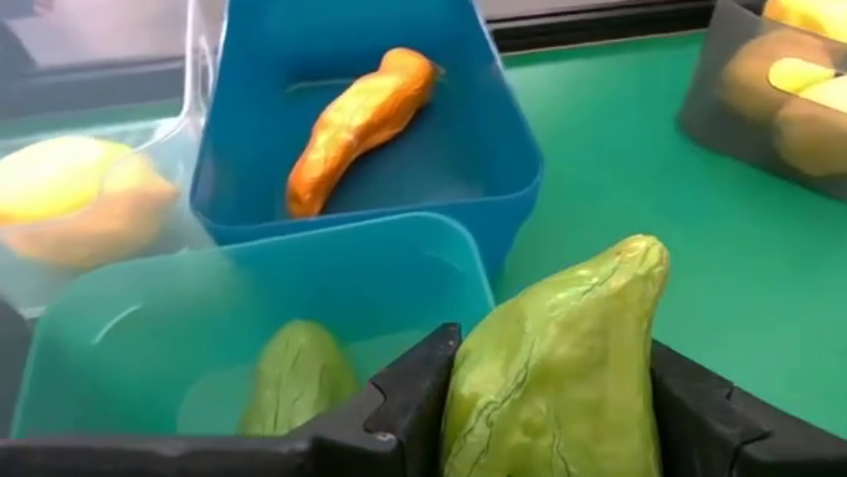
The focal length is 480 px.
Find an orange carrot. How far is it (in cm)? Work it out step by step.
Position in the image: (353, 124)
Edges: (328, 105), (371, 149)
Size in the image = sqrt((371 - 328)**2 + (149 - 105)**2) = 62 px
Real size ~ 3.3 cm
Distance = focal length * real size / size in the image = 480 * 3.3 / 62 = 25.5 cm
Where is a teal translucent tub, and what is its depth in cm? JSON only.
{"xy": [221, 309], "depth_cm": 17.8}
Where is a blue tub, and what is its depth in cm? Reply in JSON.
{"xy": [485, 153], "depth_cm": 27.0}
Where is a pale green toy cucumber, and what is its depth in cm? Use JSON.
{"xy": [566, 389], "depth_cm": 7.1}
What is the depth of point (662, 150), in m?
0.31
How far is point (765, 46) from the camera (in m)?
0.27
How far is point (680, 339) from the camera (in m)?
0.23
